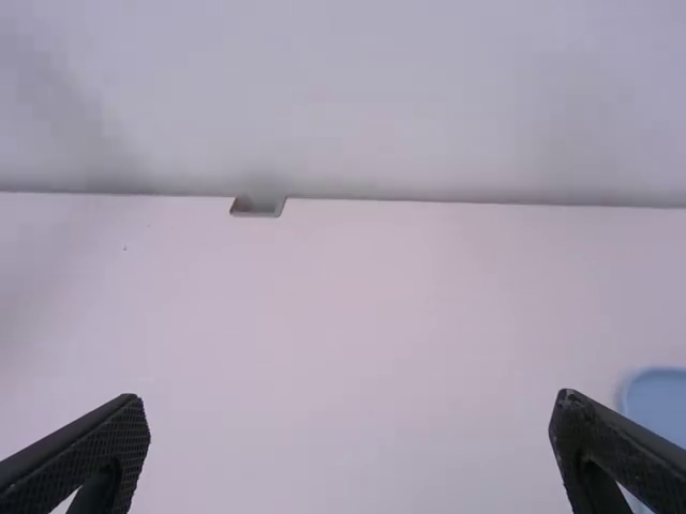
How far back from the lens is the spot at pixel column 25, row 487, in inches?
~2.4 in

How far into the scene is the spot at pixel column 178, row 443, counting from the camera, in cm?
~33.5 cm

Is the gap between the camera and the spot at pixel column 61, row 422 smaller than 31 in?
yes

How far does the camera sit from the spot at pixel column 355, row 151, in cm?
~45.5 cm

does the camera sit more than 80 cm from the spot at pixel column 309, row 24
no

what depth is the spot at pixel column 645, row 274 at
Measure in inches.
~14.7 in

